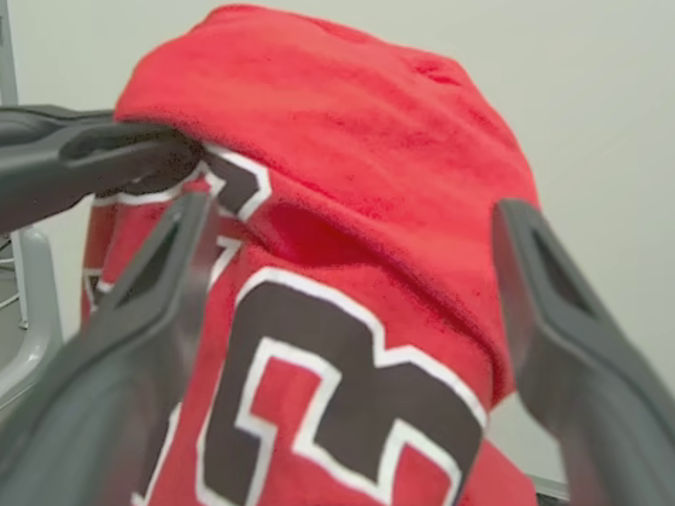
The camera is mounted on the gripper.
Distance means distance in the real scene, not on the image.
est. distance the point at (560,361) to the point at (405,333) = 4.4 cm
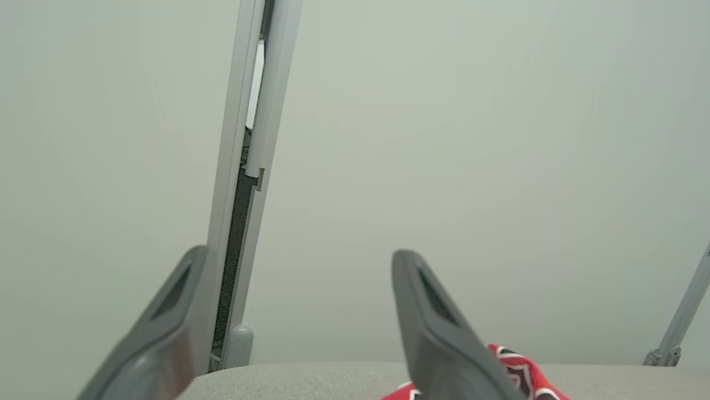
est. distance the point at (704,280) to the point at (100,19) = 136.7 cm
